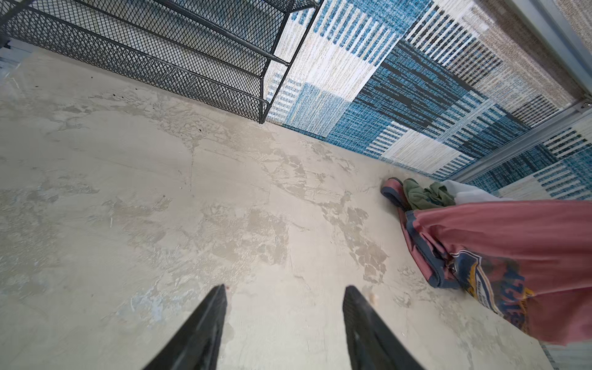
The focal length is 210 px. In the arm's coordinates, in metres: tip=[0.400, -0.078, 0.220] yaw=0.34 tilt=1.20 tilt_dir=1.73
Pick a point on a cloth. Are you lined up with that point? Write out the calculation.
Cloth: pixel (510, 251)
Where the gripper would land, going straight down: (206, 338)
Gap right in the image ~ 0.433 m
Gap up in the image ~ 0.109 m
Image right, in the arm's axes = (cos(yaw), sin(yaw)) = (cos(0.34), sin(0.34)) = (0.943, 0.333)
Image up, in the arm's axes = (-sin(yaw), cos(yaw)) = (-0.333, 0.943)
Move = gap right * image right + gap up * image up = 0.433 * (0.943, 0.333) + 0.109 * (-0.333, 0.943) = (0.372, 0.247) m
New position = tip + move = (0.400, -0.078) + (0.372, 0.247) = (0.772, 0.169) m
Length of the move = sqrt(0.372**2 + 0.247**2) = 0.447 m
Lined up (within 0.02 m)? 0.447 >= 0.02, so no
